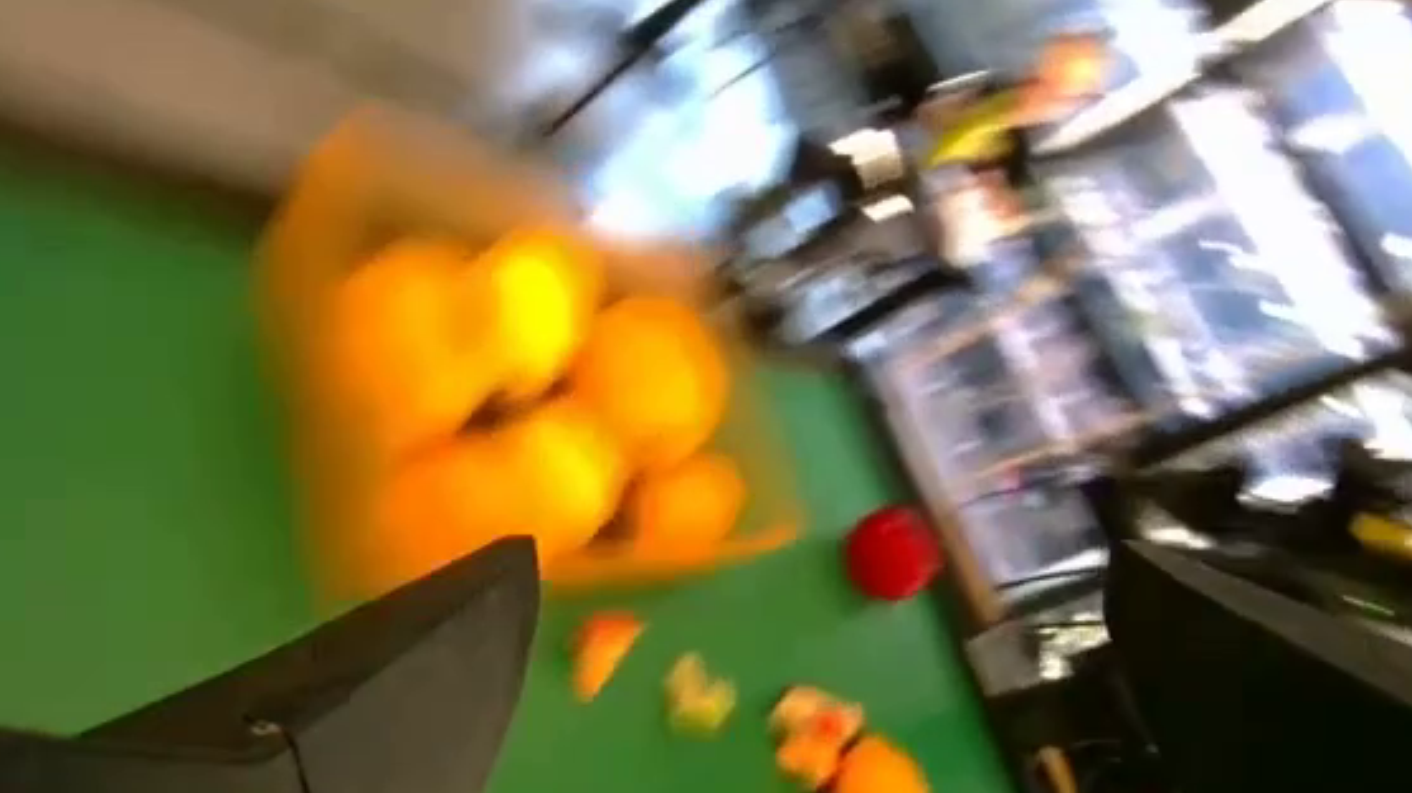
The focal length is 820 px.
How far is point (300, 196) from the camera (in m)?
0.306
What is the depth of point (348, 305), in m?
0.291
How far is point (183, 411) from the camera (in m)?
0.284
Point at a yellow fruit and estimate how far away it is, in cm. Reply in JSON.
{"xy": [650, 366], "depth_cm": 40.1}
